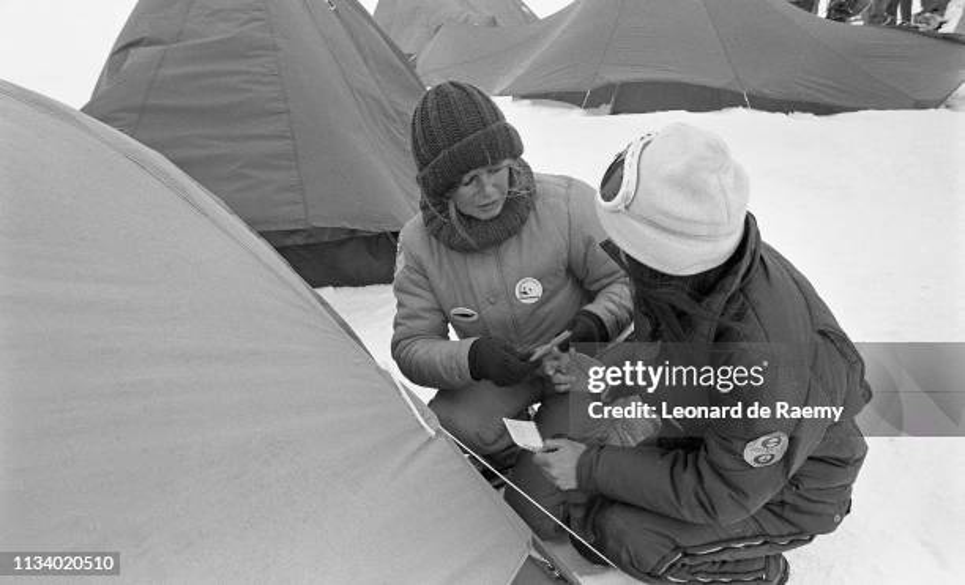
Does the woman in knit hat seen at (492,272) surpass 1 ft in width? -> Yes
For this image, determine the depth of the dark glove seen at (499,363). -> 9 ft
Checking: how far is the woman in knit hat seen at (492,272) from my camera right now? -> 9 ft
